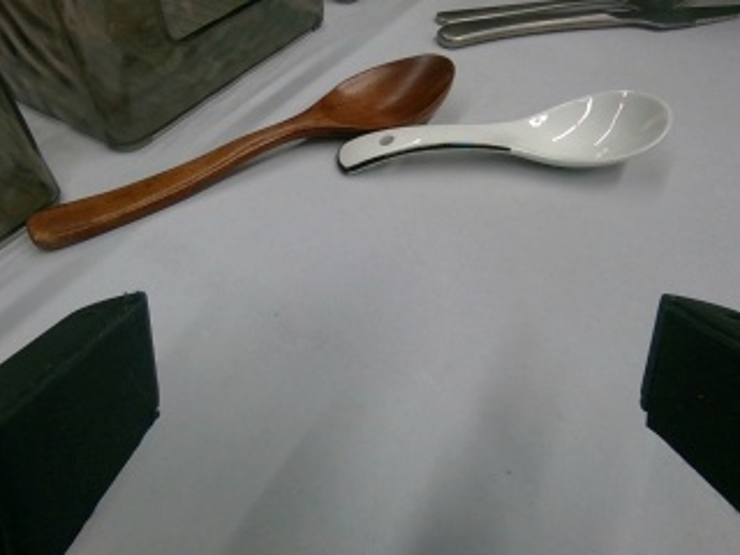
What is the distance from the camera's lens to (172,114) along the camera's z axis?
8.34 inches

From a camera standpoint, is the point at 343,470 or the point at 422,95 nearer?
the point at 343,470

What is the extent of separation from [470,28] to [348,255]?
7.14 inches

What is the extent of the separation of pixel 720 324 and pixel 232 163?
0.166m

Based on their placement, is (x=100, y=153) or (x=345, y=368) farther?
(x=100, y=153)

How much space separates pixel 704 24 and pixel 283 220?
29.9 cm

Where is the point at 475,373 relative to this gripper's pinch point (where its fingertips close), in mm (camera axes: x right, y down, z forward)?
(25, 21, 36)

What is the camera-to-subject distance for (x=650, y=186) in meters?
0.211

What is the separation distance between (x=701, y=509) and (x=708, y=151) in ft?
0.547

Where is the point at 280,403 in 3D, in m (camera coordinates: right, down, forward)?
(-0.025, 0.035, 0.139)

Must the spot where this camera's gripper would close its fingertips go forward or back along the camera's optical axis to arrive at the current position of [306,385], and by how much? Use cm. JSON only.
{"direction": "forward", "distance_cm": 3.0}

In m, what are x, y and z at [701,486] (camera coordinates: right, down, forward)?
(0.087, 0.055, 0.134)

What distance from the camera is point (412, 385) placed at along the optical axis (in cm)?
14.6

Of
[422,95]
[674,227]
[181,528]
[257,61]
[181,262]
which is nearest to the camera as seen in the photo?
[181,528]

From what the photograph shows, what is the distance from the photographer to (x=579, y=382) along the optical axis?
15.1cm

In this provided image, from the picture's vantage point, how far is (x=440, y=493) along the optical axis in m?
0.127

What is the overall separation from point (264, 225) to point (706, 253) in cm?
16.3

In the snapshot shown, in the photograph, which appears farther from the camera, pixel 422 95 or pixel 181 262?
pixel 422 95

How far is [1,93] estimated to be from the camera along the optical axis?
0.489 ft

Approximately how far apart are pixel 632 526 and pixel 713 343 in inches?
3.05

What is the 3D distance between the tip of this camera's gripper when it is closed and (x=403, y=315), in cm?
4.8

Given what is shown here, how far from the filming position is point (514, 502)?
127mm

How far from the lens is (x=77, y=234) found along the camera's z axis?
169 millimetres

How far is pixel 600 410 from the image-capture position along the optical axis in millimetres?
145

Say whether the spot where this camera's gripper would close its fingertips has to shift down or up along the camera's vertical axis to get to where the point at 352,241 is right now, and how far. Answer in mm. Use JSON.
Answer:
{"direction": "up", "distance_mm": 20}

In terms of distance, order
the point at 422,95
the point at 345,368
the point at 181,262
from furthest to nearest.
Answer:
the point at 422,95, the point at 181,262, the point at 345,368

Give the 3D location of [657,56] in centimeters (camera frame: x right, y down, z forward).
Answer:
(16.0, -12.3, 28.2)
